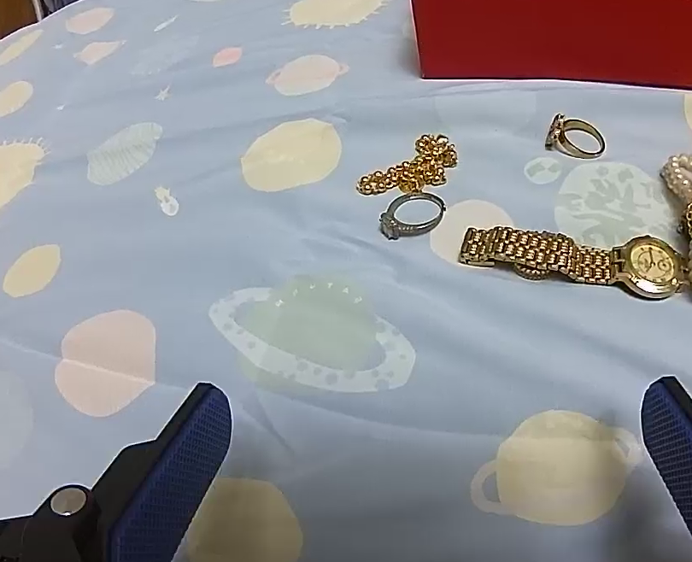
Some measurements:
Which one's nearer, the spot at pixel (497,501) or the spot at pixel (183,29)?
spot at pixel (497,501)
For my depth test, please say which of the spot at pixel (367,132) and the spot at pixel (329,471) is the farther object.
spot at pixel (367,132)
What's the depth to the spot at pixel (663,271) in m? A rough figure will do. Just the number.
0.15
How far back is the spot at pixel (409,12) relative to the spot at pixel (680,430), as seen by the camera in m? A rough figure will do. Just the number.
0.20
